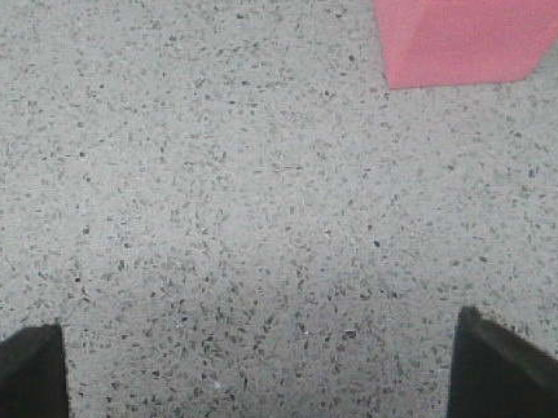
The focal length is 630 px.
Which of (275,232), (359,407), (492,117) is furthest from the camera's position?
(492,117)

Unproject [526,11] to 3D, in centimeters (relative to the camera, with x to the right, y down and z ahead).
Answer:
(8.8, -7.1, 23.3)

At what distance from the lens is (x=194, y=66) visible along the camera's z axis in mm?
272

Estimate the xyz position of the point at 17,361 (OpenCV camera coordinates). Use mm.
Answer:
(-37, 22, 89)

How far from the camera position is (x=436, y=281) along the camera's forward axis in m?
0.245

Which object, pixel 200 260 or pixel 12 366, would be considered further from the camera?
pixel 200 260

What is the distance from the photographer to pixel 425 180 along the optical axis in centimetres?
26.0

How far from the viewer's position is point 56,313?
0.756ft

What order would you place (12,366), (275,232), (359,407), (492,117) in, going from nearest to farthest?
(12,366) → (359,407) → (275,232) → (492,117)

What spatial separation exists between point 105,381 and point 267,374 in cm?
5.8

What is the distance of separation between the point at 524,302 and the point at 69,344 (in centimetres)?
17.0

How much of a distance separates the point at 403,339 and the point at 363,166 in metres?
0.071

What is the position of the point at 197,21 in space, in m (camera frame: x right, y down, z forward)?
(-0.036, -0.082, 0.280)

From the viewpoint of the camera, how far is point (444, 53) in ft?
0.832

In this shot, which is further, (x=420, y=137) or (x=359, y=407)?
(x=420, y=137)

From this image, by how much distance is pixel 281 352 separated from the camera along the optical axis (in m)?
0.231

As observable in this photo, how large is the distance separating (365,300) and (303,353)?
3.1 cm

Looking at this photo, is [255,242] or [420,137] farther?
[420,137]

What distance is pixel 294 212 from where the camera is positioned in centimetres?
25.1

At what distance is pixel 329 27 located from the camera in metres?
0.283

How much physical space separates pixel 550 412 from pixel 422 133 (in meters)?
0.195

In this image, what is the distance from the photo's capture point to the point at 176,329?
23.1cm

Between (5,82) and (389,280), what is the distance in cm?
17.6
